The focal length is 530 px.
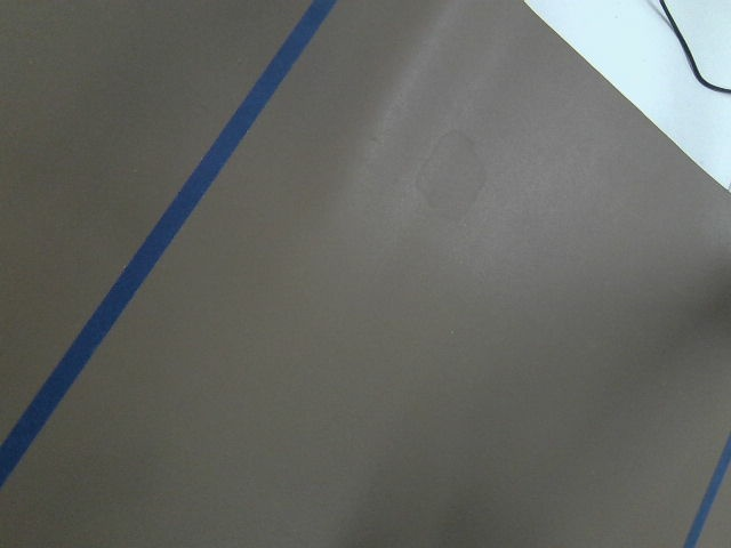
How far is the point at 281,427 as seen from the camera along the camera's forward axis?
10.83 inches

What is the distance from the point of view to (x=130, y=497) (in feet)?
0.826

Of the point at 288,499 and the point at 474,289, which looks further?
the point at 474,289

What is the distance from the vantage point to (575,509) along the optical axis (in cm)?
33.3

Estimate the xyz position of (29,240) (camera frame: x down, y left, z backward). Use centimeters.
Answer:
(-1.6, 15.3, -24.0)

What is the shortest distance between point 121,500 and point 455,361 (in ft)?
0.610

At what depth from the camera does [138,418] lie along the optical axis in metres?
0.254

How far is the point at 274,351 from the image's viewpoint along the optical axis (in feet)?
0.901

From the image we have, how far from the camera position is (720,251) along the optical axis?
37.5cm

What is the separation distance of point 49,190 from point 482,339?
0.238 m

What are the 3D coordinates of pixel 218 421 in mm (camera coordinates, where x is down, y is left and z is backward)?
(73, 73, -265)

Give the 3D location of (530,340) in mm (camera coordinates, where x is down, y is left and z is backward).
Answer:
(39, -101, -324)

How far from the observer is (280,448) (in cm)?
27.5

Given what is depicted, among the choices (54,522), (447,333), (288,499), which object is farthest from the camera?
(447,333)

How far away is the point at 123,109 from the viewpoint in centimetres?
25.2

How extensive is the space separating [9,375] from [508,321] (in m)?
0.260

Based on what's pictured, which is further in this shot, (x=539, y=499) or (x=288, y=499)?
(x=539, y=499)

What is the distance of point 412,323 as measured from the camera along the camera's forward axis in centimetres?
30.0

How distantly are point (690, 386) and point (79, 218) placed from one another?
39.1 centimetres

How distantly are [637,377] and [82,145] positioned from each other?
1.157ft

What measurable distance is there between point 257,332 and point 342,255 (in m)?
0.061

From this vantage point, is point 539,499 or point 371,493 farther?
point 539,499

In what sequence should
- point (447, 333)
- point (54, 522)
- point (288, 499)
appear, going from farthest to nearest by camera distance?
point (447, 333)
point (288, 499)
point (54, 522)
